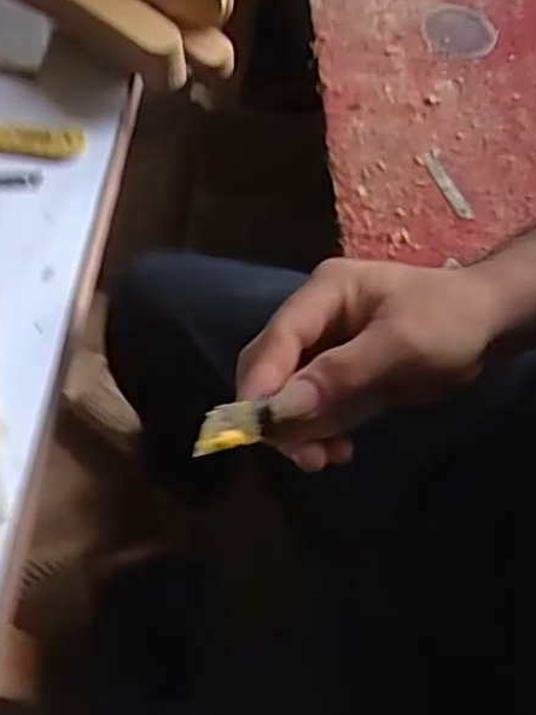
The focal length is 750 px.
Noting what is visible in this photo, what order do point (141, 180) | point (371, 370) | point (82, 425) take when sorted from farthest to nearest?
1. point (141, 180)
2. point (82, 425)
3. point (371, 370)

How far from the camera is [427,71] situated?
889 millimetres

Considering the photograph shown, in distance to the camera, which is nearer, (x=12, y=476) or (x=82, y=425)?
(x=12, y=476)

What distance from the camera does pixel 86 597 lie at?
83.0cm

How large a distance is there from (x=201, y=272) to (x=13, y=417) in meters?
0.183

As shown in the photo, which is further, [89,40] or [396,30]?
[396,30]

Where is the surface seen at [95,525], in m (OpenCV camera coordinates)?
(-0.228, 0.222, 1.022)

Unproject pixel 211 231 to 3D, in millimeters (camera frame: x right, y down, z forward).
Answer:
(-89, -202, 1188)

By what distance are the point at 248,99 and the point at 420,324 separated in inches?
33.36

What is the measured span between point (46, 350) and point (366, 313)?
353 millimetres

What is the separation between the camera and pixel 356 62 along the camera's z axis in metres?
0.892

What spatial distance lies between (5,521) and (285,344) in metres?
0.324

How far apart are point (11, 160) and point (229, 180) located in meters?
0.482

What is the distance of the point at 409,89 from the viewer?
869 mm

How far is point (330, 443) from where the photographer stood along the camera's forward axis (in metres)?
0.346

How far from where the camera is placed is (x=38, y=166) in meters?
0.698

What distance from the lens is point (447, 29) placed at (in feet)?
3.049

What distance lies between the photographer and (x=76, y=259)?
0.664m

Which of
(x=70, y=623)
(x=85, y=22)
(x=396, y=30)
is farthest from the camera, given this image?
(x=396, y=30)

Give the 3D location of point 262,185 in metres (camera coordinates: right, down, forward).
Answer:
(-0.008, -0.268, 1.151)

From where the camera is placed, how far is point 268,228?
3.976ft

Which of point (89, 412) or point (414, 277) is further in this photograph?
point (89, 412)

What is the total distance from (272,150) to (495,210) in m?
0.422
